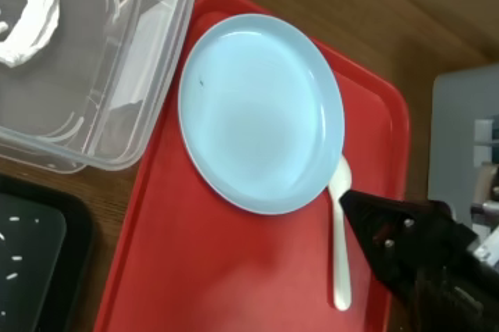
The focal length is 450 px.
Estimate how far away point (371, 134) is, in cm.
49.7
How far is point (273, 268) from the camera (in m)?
0.413
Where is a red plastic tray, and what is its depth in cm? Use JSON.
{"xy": [217, 311], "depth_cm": 38.1}
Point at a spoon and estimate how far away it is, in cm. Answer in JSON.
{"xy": [338, 178], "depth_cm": 45.9}
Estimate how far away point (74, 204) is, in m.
0.336
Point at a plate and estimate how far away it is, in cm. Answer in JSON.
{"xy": [260, 103], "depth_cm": 42.8}
